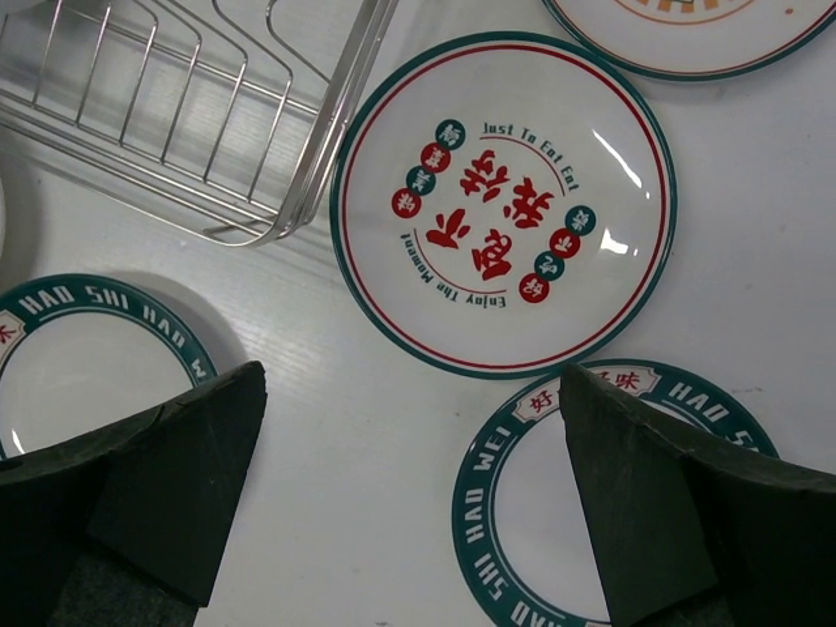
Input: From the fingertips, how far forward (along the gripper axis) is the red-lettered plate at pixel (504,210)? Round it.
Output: Approx. 17 centimetres
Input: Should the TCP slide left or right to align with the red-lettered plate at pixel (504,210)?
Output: Right
